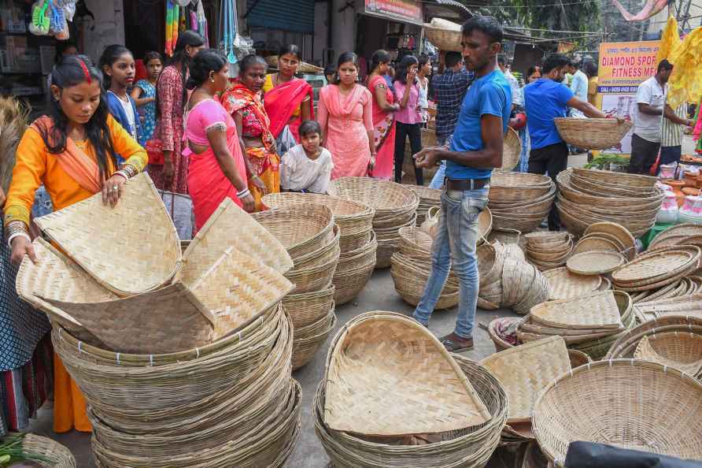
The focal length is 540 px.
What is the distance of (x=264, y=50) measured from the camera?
8.12 meters

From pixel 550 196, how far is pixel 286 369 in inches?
137

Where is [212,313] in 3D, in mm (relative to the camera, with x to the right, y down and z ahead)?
(-443, 252, 1729)

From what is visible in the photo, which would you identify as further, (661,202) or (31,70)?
(31,70)

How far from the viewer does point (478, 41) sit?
106 inches

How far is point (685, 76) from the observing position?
4699 millimetres

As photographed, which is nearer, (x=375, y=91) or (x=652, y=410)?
(x=652, y=410)

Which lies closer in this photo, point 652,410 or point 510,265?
point 652,410

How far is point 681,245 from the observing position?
3855mm

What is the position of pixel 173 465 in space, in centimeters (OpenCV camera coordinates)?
(-56, 73, 172)

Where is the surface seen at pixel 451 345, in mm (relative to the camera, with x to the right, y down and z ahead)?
(581, 645, 3139)

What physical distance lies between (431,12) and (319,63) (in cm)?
417

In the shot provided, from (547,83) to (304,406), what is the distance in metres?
3.79

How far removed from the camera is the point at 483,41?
2.68 m

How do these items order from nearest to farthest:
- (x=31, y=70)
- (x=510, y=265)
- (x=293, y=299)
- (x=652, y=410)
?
1. (x=652, y=410)
2. (x=293, y=299)
3. (x=510, y=265)
4. (x=31, y=70)

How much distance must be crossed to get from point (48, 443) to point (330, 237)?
60.4 inches

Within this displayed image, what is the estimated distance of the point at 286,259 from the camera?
2088mm

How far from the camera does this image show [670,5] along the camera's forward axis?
7.89 metres

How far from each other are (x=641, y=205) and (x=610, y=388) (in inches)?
110

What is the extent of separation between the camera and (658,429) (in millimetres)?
2002

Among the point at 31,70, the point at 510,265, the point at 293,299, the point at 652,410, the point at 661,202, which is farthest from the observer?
the point at 31,70

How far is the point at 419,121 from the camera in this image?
6.42 m

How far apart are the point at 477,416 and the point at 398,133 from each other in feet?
16.4
